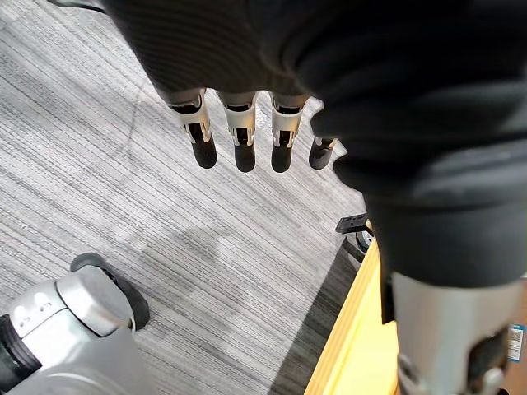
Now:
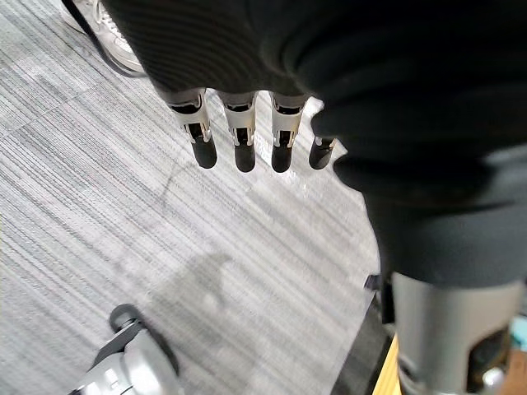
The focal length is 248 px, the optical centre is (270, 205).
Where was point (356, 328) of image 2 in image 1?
[327, 269]
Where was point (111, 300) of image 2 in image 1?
[71, 250]
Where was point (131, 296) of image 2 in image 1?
[92, 246]
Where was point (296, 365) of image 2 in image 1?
[269, 303]
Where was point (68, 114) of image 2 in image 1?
out of view
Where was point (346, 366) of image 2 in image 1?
[316, 302]
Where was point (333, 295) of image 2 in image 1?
[305, 239]
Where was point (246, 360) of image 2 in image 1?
[219, 301]
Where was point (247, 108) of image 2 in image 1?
on the gripper
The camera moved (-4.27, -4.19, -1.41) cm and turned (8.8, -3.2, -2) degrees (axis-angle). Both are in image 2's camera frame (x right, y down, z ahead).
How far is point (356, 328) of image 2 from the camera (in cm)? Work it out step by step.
In image 1: (327, 269)
Lens distortion: small
Without the rotation = (327, 269) rotated by (-8.8, 3.2, 2) degrees = (342, 315)
Parallax in x = 342 - 356 = -14 px
Pixels from centre = 342 - 270 = 72 px
Depth = (focal length × move right - pixels from centre × move ahead) / parallax = (248 × (-4.27) - 72 × (-1.41)) / (-14) = (-1058.96 - (-101.52)) / (-14) = -957.44 / (-14) = 68.4 cm
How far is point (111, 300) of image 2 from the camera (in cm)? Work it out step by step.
In image 1: (71, 250)
Lens distortion: small
Without the rotation = (71, 250) rotated by (-8.8, 3.2, 2) degrees = (84, 281)
Parallax in x = 84 - 111 = -27 px
Pixels from centre = 84 - 270 = -186 px
Depth = (focal length × move right - pixels from centre × move ahead) / parallax = (248 × (-4.27) - (-186) × (-1.41)) / (-27) = (-1058.96 - 262.26) / (-27) = -1321.22 / (-27) = 48.9 cm
